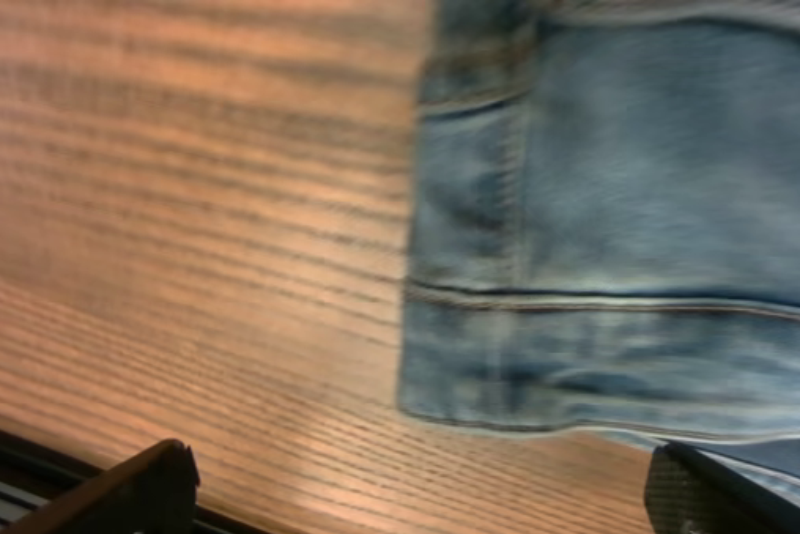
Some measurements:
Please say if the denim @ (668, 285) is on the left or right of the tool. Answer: right
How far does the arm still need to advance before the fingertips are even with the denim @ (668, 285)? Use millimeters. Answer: 47 mm
